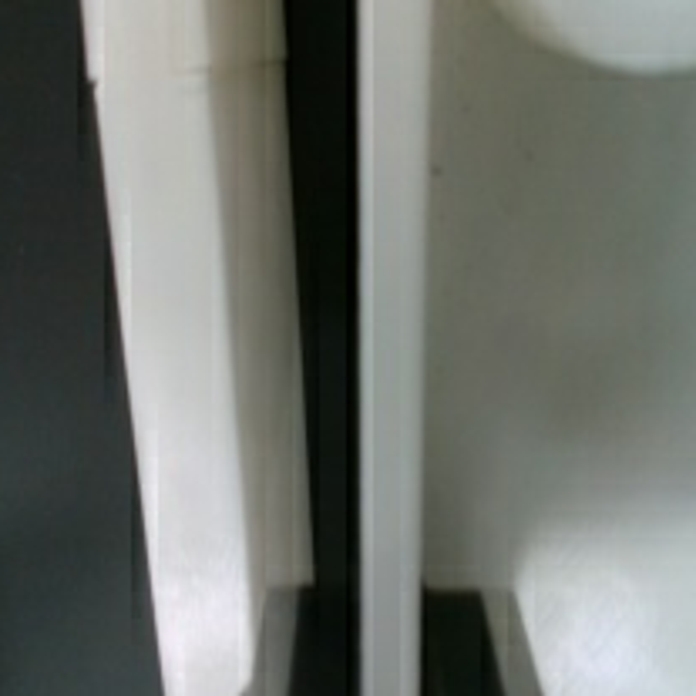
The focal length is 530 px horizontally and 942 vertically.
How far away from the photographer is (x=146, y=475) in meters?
0.10

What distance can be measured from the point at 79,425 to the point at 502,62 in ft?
0.38

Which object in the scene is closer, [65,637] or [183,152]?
[183,152]

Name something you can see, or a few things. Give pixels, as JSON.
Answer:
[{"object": "round socket", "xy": [627, 25]}, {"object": "broad white band", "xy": [189, 378]}]

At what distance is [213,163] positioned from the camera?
0.08m

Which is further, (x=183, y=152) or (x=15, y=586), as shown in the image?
(x=15, y=586)

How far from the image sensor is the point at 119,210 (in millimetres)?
87

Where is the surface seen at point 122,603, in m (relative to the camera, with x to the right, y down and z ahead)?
(-0.061, 0.039, 0.144)

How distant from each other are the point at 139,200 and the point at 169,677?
0.05 meters

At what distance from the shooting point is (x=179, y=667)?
0.10m

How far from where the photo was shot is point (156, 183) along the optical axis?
0.279 feet

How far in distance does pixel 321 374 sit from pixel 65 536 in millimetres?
81

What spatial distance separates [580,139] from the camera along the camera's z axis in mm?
71

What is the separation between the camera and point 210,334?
88 millimetres

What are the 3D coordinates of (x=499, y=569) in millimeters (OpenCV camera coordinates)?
(24, 20, 84)

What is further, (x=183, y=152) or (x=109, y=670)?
(x=109, y=670)

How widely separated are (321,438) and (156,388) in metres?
0.04

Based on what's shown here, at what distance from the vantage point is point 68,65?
12.0 centimetres
